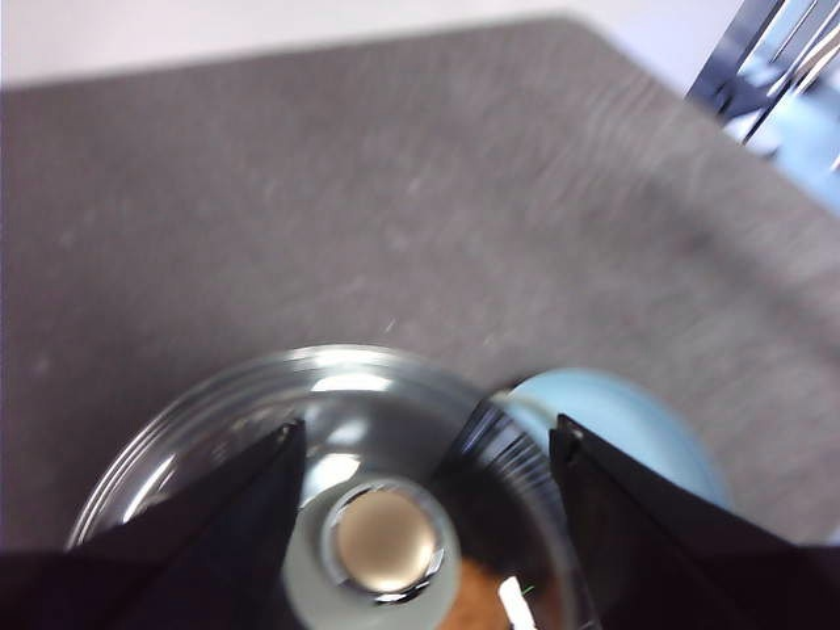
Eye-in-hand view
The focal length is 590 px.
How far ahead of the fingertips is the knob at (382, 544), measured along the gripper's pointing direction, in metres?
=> 0.06
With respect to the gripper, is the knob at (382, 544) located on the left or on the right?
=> left
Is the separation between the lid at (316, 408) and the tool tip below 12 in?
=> Yes
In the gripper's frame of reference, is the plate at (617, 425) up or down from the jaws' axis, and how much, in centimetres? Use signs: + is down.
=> +20
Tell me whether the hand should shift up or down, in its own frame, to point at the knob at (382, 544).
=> down
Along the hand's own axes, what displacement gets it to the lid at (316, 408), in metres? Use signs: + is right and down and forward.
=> [-0.07, +0.10, +0.20]
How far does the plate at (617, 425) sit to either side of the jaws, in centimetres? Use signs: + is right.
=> +16
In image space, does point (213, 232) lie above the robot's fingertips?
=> Yes
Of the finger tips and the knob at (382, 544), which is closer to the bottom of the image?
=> The knob at (382, 544)
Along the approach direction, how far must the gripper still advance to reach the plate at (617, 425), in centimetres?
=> 33
